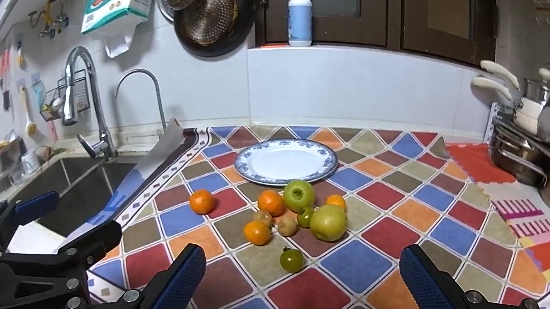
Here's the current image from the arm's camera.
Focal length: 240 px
**Question:** If a grayscale depth render shows close things white and distant things black, which would be blacker, the green apple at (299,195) or the faucet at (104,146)?
Options: the green apple | the faucet
**Answer:** the faucet

**Question:** If this photo were flipped upside down, would the faucet appear below the green apple?
Options: no | yes
**Answer:** yes

**Question:** Moving straight from the camera at a steady speed, which of the green apple or the faucet would be reached later?
Options: the green apple | the faucet
**Answer:** the faucet

**Question:** Is it false or true that the faucet lies on the side of the green apple opposite the right?
Options: true | false
**Answer:** true

**Question:** One person says the green apple is left of the faucet in the camera view; another says right. Which word did the correct person use: left or right?
Options: left | right
**Answer:** right

